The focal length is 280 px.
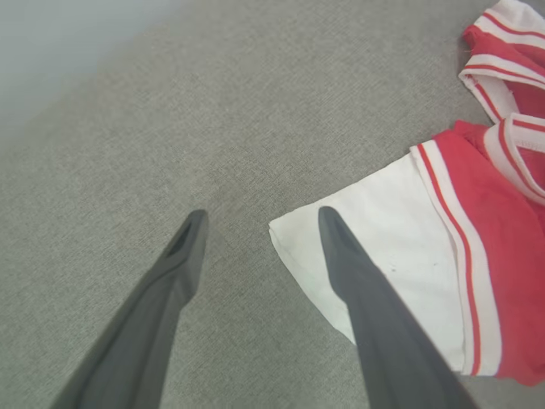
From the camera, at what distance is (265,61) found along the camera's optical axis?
0.24 meters

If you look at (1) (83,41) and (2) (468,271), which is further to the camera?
(1) (83,41)

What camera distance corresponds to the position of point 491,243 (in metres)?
0.17

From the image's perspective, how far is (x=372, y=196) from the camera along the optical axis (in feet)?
0.65

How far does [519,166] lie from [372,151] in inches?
3.62

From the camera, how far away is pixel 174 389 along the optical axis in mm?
175

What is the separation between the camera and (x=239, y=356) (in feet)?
0.59

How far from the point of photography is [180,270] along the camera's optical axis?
7.9cm

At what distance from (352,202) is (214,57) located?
0.17m

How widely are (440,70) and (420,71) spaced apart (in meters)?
0.02

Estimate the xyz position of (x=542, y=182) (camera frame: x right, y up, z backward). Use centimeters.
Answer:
(17.7, 1.4, -17.2)

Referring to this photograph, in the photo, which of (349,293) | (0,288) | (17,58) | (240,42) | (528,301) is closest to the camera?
(349,293)

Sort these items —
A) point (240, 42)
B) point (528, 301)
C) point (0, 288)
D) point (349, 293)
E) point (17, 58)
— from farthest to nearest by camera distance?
1. point (17, 58)
2. point (240, 42)
3. point (0, 288)
4. point (528, 301)
5. point (349, 293)

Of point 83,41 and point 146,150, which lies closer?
point 146,150

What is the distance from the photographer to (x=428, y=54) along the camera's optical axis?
230mm

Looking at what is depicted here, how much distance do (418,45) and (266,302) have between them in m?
0.25

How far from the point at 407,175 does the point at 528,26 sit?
16.6 cm

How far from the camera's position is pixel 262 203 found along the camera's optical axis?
0.662 feet

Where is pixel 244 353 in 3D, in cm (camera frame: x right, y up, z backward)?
(-1.8, -9.5, -17.9)

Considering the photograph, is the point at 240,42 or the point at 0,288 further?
the point at 240,42

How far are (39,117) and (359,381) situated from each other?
333 millimetres

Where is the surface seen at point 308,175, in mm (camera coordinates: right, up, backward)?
(27, 22, -206)

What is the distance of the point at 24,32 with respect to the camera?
30.1 centimetres
